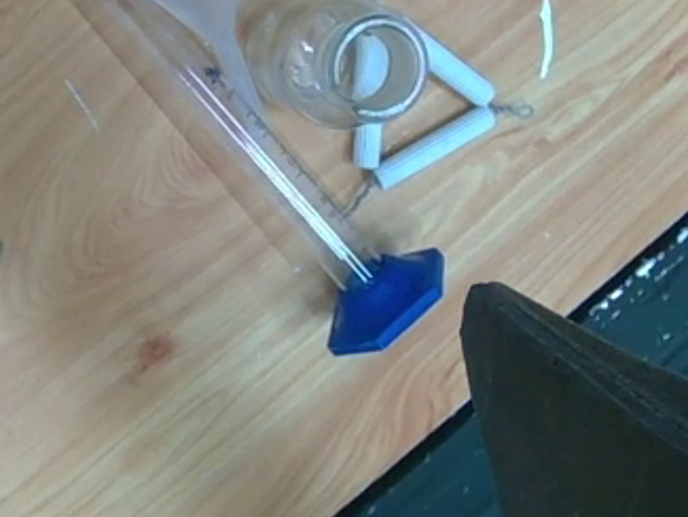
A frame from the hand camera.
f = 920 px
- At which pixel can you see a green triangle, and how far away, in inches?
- I don't see a green triangle.
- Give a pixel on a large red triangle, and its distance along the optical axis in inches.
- This photo doesn't show any large red triangle.
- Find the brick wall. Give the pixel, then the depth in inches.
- I can't find the brick wall in this picture.
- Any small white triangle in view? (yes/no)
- Yes
